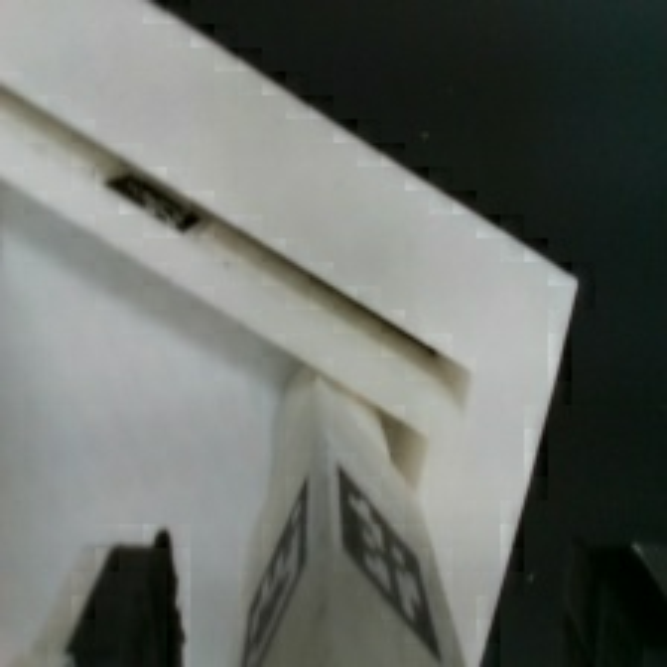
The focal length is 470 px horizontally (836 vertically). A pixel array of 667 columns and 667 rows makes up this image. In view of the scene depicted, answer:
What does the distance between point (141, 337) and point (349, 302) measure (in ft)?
0.207

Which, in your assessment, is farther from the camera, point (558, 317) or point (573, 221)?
point (573, 221)

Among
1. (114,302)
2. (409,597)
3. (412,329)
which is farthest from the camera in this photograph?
(114,302)

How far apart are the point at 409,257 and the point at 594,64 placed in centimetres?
6.8

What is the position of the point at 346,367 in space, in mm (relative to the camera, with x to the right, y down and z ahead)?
(2, 5, 113)

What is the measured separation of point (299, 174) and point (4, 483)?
4.24 inches

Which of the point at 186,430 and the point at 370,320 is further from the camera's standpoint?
the point at 186,430

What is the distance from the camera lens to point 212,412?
141mm

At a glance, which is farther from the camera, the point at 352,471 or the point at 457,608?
the point at 457,608

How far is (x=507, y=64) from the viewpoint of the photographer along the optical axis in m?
0.132

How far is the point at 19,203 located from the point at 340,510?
0.110 metres

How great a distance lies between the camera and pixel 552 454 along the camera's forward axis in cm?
14.8

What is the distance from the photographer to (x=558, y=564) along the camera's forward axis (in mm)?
154

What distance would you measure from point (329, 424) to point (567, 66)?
0.092 metres

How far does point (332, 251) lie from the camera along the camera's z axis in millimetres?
110

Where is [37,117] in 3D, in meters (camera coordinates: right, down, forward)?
(-0.070, -0.028, 0.110)

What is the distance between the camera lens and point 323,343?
11.2cm

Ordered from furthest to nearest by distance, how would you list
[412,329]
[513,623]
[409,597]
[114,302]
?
[513,623] → [114,302] → [412,329] → [409,597]

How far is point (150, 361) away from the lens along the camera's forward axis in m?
0.138

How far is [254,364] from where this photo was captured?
14.0 centimetres

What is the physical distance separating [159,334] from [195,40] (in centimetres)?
5.4

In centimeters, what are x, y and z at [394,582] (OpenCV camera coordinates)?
(0.9, 2.4, 7.8)

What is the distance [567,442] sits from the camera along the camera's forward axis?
14.8cm
